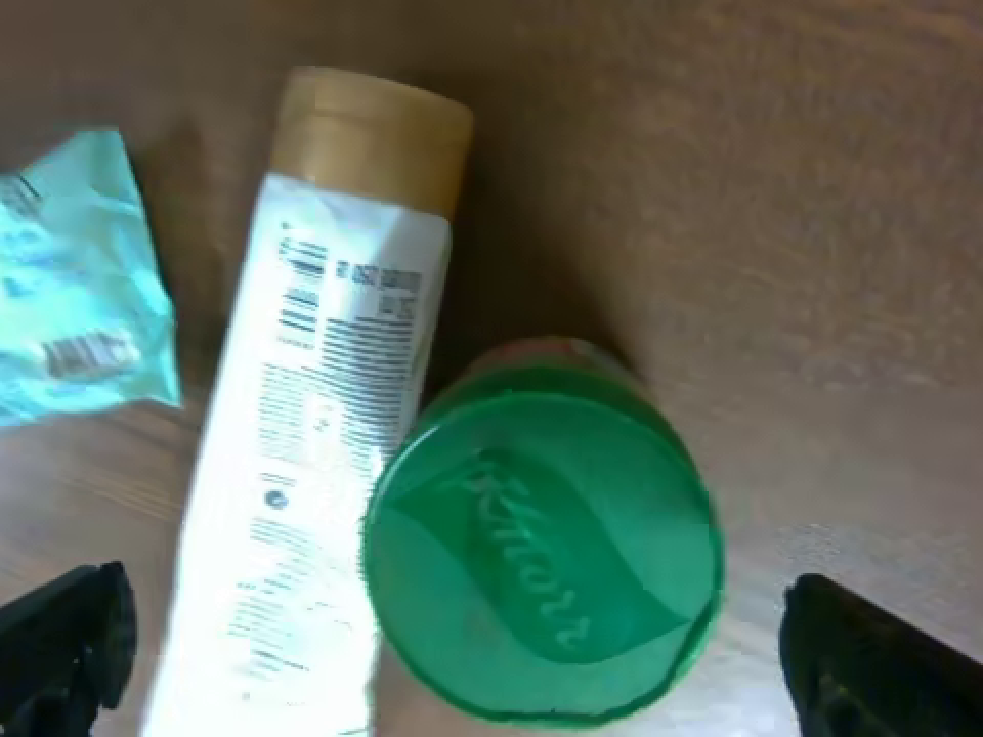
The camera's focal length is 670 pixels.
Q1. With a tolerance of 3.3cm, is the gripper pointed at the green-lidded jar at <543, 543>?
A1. yep

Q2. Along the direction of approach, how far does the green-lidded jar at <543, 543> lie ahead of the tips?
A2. Close to 2.3cm.

